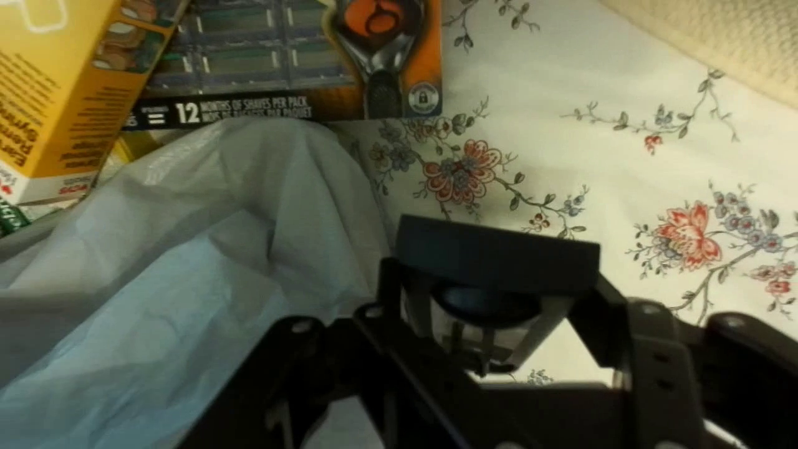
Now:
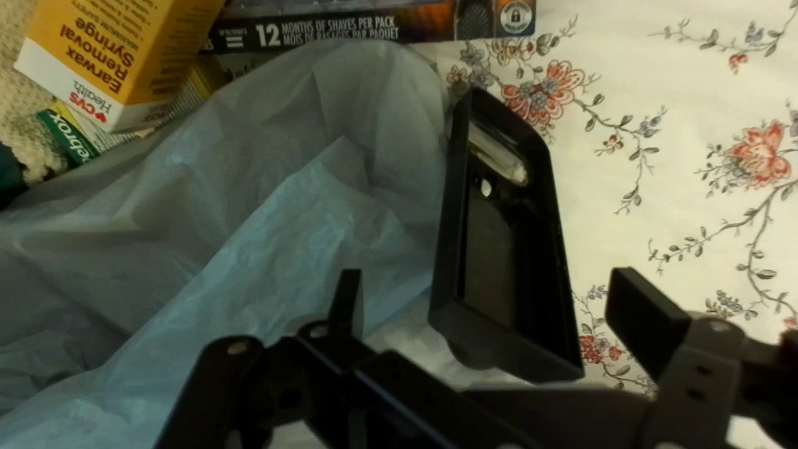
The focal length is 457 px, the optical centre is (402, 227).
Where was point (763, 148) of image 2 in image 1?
[690, 229]
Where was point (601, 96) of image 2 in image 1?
[521, 175]
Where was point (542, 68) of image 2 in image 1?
[460, 147]
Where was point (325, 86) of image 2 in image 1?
[233, 162]
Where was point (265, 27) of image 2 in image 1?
[185, 106]
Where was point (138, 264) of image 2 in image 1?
[32, 338]
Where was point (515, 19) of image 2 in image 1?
[422, 100]
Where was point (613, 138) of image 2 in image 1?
[539, 217]
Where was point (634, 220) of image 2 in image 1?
hidden
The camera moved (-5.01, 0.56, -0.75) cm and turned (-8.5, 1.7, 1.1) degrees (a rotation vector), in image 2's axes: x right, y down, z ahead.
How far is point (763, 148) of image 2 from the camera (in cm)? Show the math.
In image 1: (690, 229)
Lens distortion: small
Corrected for the turn = (690, 229) rotated by (8.5, -1.7, -1.1) degrees = (674, 156)
Parallax in x = 674 - 763 = -89 px
Pixels from centre = 674 - 402 = 272 px
Depth = (focal length * move right - pixels from centre * move ahead) / parallax = (457 * (-5.01) - 272 * (-0.75)) / (-89) = (-2289.57 - (-204)) / (-89) = -2085.57 / (-89) = 23.4 cm
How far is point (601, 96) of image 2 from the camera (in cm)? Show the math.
In image 1: (521, 175)
Lens distortion: small
Corrected for the turn = (521, 175) rotated by (8.5, -1.7, -1.1) degrees = (508, 103)
Parallax in x = 508 - 601 = -93 px
Pixels from centre = 508 - 402 = 106 px
Depth = (focal length * move right - pixels from centre * move ahead) / parallax = (457 * (-5.01) - 106 * (-0.75)) / (-93) = (-2289.57 - (-79.5)) / (-93) = -2210.07 / (-93) = 23.8 cm
